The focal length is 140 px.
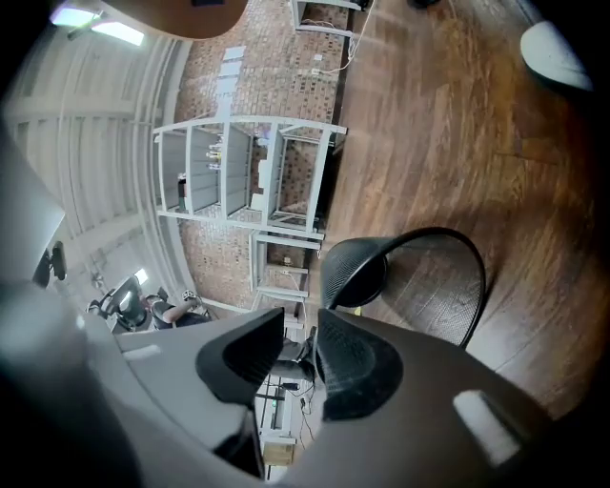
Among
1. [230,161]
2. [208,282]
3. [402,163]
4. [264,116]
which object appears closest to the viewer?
[402,163]

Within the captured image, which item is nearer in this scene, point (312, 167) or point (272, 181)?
point (272, 181)

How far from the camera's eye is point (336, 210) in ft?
3.262

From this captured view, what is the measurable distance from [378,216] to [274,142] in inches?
39.01

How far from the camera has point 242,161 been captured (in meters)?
1.375

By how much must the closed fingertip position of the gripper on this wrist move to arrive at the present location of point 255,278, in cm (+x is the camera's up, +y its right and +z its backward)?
(-37.8, -57.9, -153.1)

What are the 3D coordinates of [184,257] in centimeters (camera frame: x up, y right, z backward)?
(-28.2, -223.5, -220.6)

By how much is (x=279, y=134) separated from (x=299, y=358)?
1.757m

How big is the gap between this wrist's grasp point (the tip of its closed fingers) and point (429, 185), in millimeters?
344

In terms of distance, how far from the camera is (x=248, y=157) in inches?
57.63

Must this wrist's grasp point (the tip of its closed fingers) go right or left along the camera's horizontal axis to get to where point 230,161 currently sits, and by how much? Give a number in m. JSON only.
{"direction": "left", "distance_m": 0.671}

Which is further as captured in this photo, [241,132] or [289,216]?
[289,216]

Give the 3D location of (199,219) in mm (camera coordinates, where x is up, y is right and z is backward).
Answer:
(234, -1073, -1268)

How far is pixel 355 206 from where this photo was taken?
65.5 cm

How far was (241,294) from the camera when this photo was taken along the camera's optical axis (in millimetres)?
2501

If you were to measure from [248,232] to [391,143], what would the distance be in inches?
76.39

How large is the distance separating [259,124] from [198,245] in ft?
6.621

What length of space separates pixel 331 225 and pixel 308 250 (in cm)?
97.0

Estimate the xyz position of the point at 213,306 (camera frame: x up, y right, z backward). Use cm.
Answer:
(-141.7, -204.3, -272.8)

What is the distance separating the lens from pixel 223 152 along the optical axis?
0.981 m

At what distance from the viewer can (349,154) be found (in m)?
0.828

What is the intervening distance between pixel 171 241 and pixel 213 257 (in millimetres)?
940

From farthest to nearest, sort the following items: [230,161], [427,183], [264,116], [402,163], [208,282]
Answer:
[208,282] → [230,161] → [264,116] → [402,163] → [427,183]

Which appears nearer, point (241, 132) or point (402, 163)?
point (402, 163)

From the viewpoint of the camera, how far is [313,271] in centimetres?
164.8

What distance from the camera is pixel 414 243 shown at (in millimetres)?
277

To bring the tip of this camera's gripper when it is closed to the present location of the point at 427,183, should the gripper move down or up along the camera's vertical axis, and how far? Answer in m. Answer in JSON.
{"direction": "up", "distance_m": 0.180}
